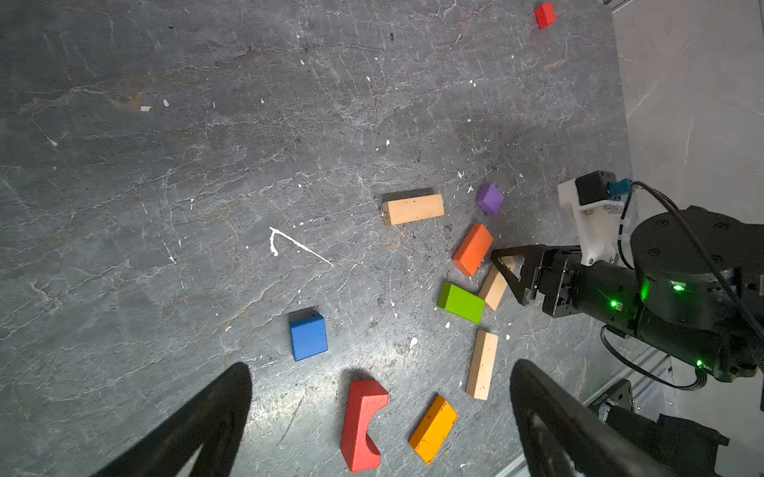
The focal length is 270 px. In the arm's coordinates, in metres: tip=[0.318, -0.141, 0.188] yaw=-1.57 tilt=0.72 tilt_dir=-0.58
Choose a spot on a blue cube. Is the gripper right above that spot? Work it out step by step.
Blue cube: pixel (308, 330)
Spot straight below the gripper: (296, 305)
Gap right in the image ≈ 0.010 m
Gap up in the image ≈ -0.020 m
Image right, in the arm's axes = (cos(yaw), sin(yaw)) = (cos(-1.57), sin(-1.57)) = (0.001, -1.000)
Image up, in the arm's axes = (-sin(yaw), cos(yaw)) = (1.000, 0.001)
Move = gap right · image right + gap up · image up = 0.010 · (0.001, -1.000) + (-0.020) · (1.000, 0.001) = (-0.020, -0.010) m
Target = tip + move = (0.318, -0.141) + (-0.020, -0.010) = (0.298, -0.151) m
Length of the move = √((-0.020)² + (-0.010)²) = 0.022 m
Lined up (within 0.02 m)? 0.022 ≥ 0.02, so no
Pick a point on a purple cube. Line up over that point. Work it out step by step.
Purple cube: pixel (489, 199)
Spot straight below the gripper: (296, 305)
Gap right in the image ≈ 0.243 m
Gap up in the image ≈ 0.114 m
Image right, in the arm's axes = (cos(yaw), sin(yaw)) = (cos(-1.57), sin(-1.57)) = (0.001, -1.000)
Image up, in the arm's axes = (-sin(yaw), cos(yaw)) = (1.000, 0.001)
Move = gap right · image right + gap up · image up = 0.243 · (0.001, -1.000) + 0.114 · (1.000, 0.001) = (0.114, -0.243) m
Target = tip + move = (0.318, -0.141) + (0.114, -0.243) = (0.432, -0.384) m
Length of the move = √(0.114² + (-0.243)²) = 0.268 m
Lined up before the move (within 0.02 m)? 0.268 ≥ 0.02, so no
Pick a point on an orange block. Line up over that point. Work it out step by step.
Orange block: pixel (470, 254)
Spot straight below the gripper: (296, 305)
Gap right in the image ≈ 0.209 m
Gap up in the image ≈ 0.046 m
Image right, in the arm's axes = (cos(yaw), sin(yaw)) = (cos(-1.57), sin(-1.57)) = (0.001, -1.000)
Image up, in the arm's axes = (-sin(yaw), cos(yaw)) = (1.000, 0.001)
Move = gap right · image right + gap up · image up = 0.209 · (0.001, -1.000) + 0.046 · (1.000, 0.001) = (0.046, -0.209) m
Target = tip + move = (0.318, -0.141) + (0.046, -0.209) = (0.364, -0.350) m
Length of the move = √(0.046² + (-0.209)²) = 0.214 m
Lined up before the move (within 0.02 m)? 0.214 ≥ 0.02, so no
